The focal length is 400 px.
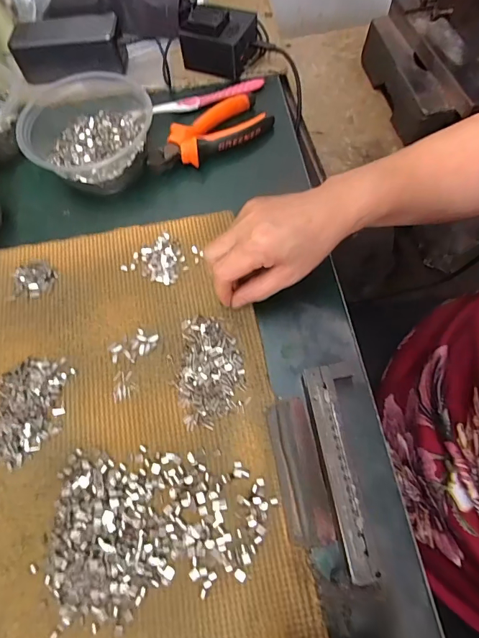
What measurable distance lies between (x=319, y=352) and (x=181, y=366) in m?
0.12

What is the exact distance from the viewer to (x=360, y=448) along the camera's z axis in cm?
31.5

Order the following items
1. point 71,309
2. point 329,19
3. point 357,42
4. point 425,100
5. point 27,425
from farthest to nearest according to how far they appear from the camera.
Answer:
point 329,19
point 357,42
point 425,100
point 71,309
point 27,425

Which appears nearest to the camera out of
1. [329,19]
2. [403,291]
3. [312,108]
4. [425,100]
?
[425,100]

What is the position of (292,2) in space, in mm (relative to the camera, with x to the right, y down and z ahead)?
(85, -511, 644)

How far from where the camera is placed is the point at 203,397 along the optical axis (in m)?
0.33

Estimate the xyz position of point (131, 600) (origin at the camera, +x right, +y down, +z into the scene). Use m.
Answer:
(-0.075, 0.195, 0.276)

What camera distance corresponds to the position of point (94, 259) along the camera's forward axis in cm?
40.0

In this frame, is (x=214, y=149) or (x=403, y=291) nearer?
(x=214, y=149)

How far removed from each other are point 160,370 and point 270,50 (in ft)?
1.37

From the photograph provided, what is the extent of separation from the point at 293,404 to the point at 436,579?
0.22 m

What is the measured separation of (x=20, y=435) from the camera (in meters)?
0.32

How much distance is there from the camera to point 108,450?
32.2cm

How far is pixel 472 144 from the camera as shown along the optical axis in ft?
1.09

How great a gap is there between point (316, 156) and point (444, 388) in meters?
0.30

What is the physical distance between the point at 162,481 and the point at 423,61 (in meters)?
0.52

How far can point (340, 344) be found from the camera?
1.183 feet

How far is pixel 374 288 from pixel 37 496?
1081 millimetres

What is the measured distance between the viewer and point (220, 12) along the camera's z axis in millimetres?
468

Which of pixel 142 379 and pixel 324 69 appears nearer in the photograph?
pixel 142 379

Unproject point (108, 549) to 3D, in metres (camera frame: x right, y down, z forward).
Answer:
(-0.094, 0.165, 0.286)

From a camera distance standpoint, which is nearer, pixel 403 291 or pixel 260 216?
pixel 260 216

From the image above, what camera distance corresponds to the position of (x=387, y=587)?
284 millimetres
